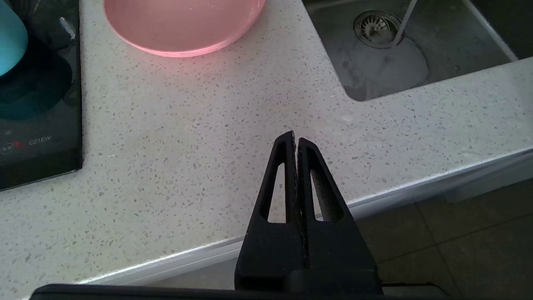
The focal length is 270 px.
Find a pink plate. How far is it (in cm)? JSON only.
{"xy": [175, 28], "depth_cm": 33.5}
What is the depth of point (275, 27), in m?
0.339
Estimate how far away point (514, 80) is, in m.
0.307
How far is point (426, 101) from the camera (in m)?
0.297
